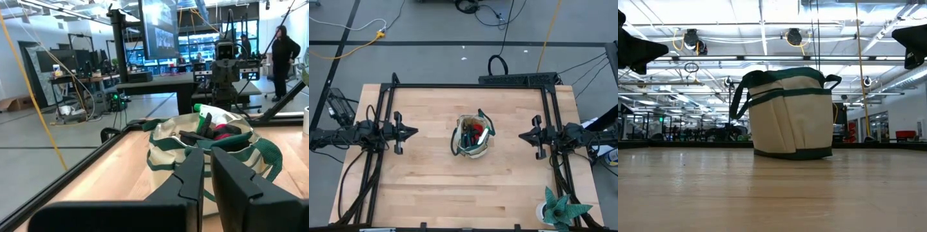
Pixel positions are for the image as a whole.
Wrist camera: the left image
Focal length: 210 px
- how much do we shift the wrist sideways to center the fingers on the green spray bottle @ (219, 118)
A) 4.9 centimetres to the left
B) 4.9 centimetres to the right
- B)
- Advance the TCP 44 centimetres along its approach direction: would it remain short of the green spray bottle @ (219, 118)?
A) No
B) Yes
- A)
